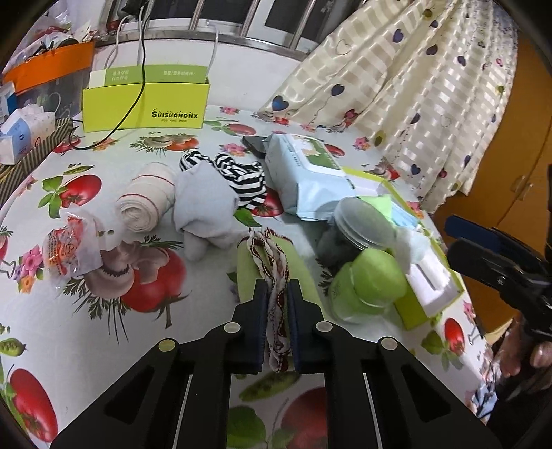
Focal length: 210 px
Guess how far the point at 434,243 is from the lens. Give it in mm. 288
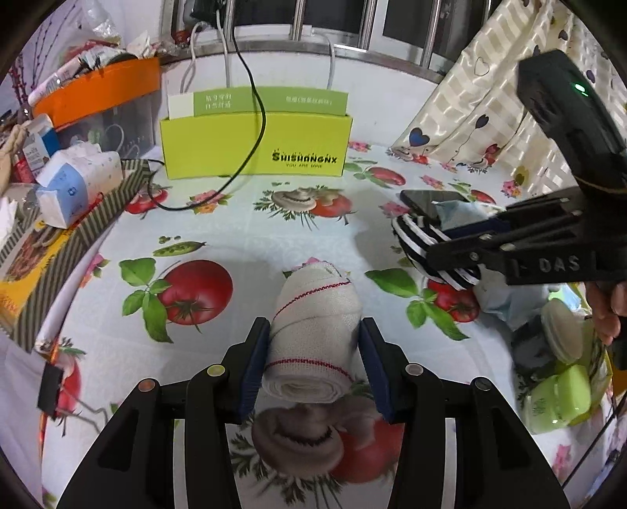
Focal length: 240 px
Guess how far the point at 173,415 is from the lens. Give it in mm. 61
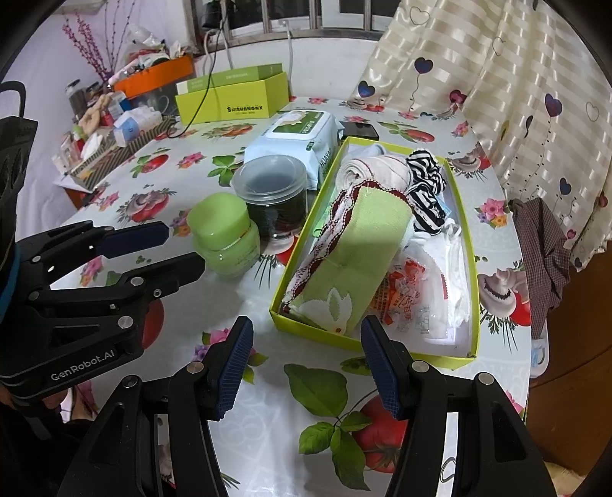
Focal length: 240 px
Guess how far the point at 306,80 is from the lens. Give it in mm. 516
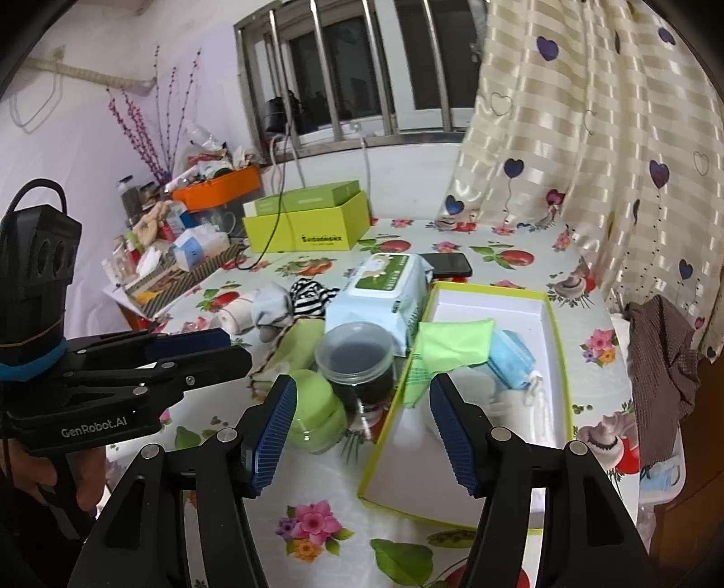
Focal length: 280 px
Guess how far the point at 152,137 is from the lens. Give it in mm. 707
